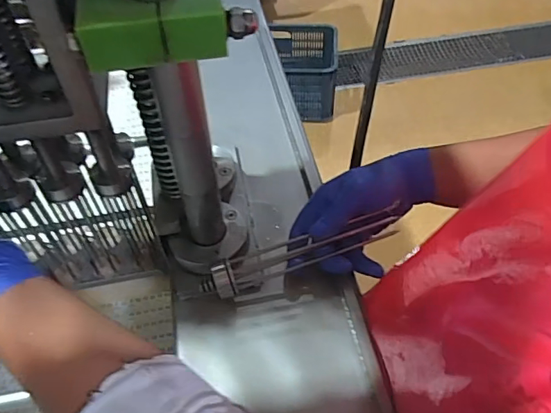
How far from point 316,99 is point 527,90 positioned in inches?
45.26

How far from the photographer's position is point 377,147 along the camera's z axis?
2398 millimetres

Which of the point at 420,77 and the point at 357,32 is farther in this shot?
the point at 357,32

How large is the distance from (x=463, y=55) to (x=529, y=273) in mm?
2388

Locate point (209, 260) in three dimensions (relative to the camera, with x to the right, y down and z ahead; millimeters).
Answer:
(-64, 53, 475)

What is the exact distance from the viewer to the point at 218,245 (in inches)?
19.14

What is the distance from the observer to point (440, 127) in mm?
2455

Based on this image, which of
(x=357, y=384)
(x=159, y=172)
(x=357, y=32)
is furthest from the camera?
(x=357, y=32)

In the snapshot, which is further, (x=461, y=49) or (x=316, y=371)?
(x=461, y=49)

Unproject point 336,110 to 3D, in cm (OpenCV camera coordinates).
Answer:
(27.6, -43.2, 221.8)

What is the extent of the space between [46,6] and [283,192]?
1.071ft

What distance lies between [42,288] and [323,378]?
242 mm

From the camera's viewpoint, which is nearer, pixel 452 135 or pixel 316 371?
pixel 316 371

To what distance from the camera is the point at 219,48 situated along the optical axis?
0.30m

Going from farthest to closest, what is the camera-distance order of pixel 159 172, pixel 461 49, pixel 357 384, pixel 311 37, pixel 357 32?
pixel 357 32 > pixel 461 49 > pixel 311 37 > pixel 159 172 > pixel 357 384

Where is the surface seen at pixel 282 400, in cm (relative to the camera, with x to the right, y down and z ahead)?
(0.6, 16.6, 42.1)

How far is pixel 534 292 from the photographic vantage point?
0.818 feet

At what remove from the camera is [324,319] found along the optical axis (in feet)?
1.54

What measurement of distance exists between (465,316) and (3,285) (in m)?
0.33

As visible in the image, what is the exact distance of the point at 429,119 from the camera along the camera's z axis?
2.43 metres

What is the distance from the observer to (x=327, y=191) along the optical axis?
0.50m

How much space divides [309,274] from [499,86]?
2255mm

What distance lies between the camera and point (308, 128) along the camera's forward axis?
217.1cm
